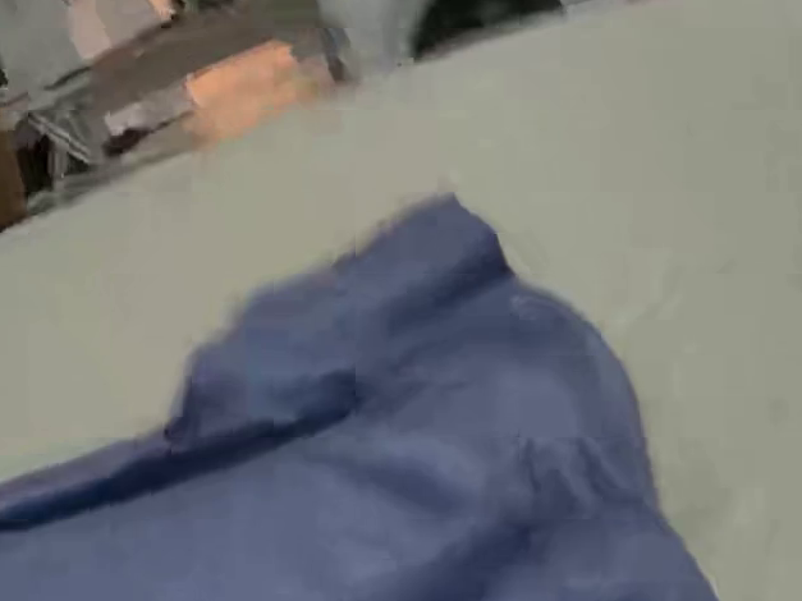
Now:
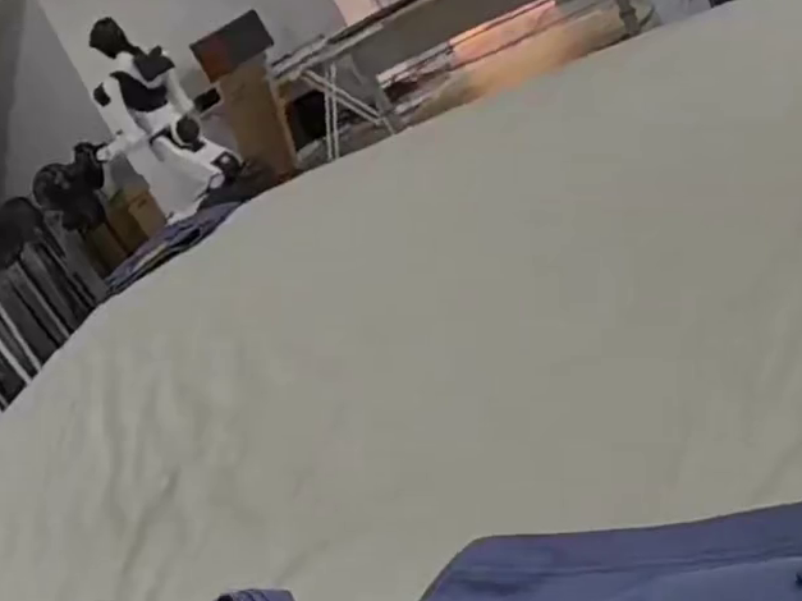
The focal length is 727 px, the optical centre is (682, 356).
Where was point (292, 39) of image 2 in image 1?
[24, 78]
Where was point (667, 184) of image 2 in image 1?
[298, 255]
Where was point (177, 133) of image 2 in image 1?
out of view
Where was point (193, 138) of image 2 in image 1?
out of view
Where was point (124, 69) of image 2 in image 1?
out of view
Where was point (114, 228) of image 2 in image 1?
out of view
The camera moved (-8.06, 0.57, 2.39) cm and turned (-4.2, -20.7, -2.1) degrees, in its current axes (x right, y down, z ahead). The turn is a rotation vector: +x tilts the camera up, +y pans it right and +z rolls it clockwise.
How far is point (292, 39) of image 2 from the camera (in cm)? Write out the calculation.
In image 1: (24, 78)
Lens distortion: too large to triangulate
Depth by eye: about 547.8 cm
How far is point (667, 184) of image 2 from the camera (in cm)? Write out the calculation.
In image 1: (298, 255)
Lens distortion: too large to triangulate
Depth by eye: about 53.4 cm
